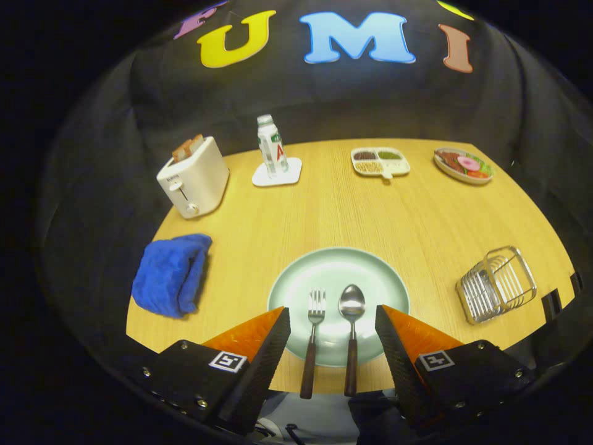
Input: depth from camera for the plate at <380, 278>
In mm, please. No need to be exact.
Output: approx. 264mm
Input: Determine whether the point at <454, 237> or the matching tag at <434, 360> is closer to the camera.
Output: the matching tag at <434, 360>
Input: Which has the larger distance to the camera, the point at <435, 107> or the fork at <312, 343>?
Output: the point at <435, 107>
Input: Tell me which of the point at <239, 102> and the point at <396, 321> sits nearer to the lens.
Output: the point at <396, 321>
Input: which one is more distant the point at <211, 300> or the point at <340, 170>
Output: the point at <340, 170>
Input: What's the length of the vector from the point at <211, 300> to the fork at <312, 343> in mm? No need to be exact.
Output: approx. 194mm
